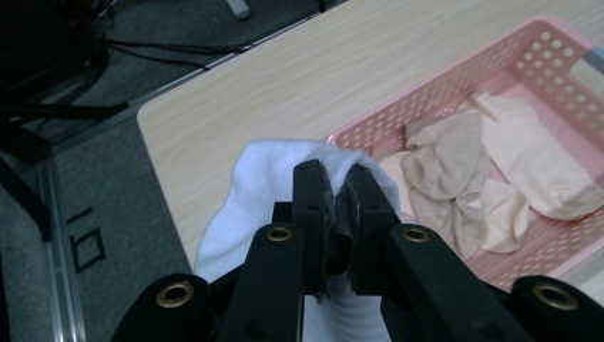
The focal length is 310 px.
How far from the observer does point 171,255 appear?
102.4cm

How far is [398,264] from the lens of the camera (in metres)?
0.068

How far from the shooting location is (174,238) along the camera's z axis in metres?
1.045

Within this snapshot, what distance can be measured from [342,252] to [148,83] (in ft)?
4.913

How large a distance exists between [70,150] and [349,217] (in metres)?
1.502

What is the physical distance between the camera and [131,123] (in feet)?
4.129

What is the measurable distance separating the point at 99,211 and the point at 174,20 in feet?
3.130

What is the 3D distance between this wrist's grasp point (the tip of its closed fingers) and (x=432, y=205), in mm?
272

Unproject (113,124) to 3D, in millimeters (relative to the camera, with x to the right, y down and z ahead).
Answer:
(-776, -192, 1263)

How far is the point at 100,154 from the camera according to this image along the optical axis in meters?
1.219

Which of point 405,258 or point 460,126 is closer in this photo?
point 405,258

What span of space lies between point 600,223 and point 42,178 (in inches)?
62.55

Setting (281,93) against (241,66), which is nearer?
(281,93)

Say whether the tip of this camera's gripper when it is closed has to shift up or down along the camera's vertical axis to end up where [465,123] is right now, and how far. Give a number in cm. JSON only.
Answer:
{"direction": "up", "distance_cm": 6.5}

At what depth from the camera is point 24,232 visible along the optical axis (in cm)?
112.3

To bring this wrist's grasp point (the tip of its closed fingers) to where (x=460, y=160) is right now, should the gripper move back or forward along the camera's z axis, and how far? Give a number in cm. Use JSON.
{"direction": "forward", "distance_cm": 23.5}

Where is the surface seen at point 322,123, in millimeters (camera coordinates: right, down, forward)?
(28, -65, 421)

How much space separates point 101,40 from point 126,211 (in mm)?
904

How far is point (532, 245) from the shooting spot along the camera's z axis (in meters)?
0.330

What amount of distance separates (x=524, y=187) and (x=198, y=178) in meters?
0.396

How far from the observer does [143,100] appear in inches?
51.92

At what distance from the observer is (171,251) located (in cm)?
102.9

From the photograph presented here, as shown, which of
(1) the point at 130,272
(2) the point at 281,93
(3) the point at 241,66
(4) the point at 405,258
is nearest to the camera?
(4) the point at 405,258

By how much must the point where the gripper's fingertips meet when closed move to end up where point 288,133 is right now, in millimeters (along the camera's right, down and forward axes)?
(-28, -59, 307)

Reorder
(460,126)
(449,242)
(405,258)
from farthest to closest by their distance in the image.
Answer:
(460,126)
(449,242)
(405,258)

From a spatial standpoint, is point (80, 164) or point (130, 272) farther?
point (80, 164)

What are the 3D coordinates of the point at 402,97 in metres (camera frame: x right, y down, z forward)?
(0.106, -0.078, 0.325)
